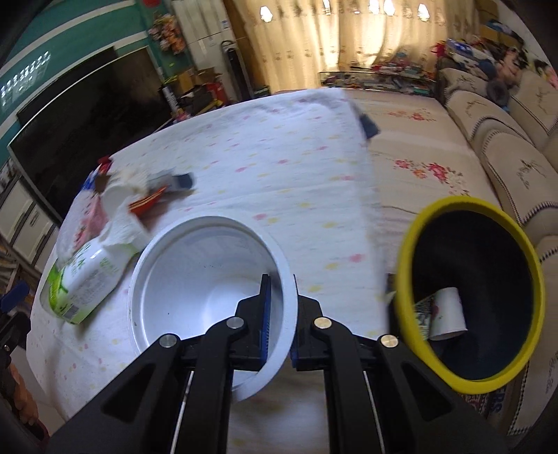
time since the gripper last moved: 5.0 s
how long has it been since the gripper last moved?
it's been 5.0 s since the gripper last moved.
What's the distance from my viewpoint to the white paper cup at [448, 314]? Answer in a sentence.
Measured from the camera, the white paper cup at [448, 314] is 0.248 m away.
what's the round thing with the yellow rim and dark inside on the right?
it's a bin or bucket with something lying inside it.
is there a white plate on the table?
yes, there is
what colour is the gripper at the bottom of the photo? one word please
black
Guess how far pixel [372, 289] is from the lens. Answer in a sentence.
The z-distance from the camera to pixel [372, 289] is 0.130 m.
